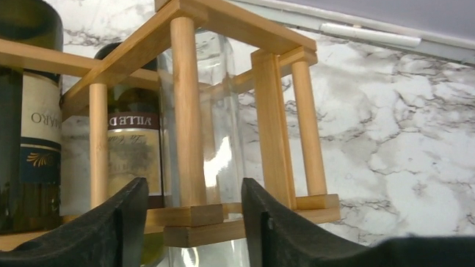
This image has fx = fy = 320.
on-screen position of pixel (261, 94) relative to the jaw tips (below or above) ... Above
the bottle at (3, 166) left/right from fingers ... Left 0.133 metres
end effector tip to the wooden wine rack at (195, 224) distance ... 0.018 metres
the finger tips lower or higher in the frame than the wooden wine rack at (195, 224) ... Higher
